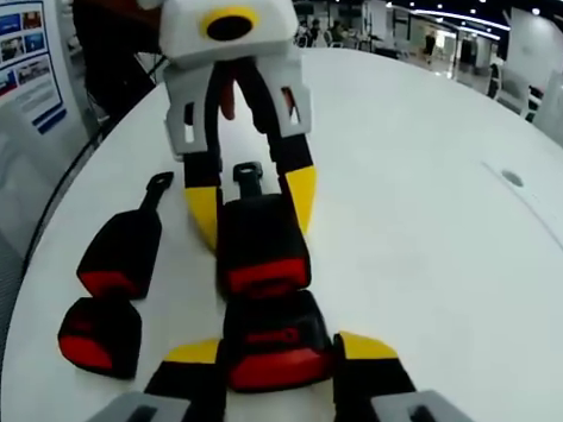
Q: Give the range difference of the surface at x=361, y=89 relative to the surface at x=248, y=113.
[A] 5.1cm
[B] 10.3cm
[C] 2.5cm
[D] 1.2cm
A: [B]
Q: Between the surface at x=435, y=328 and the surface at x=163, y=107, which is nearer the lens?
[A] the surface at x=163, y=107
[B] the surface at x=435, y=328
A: [B]
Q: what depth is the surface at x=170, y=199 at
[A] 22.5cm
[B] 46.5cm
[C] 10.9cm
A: [A]
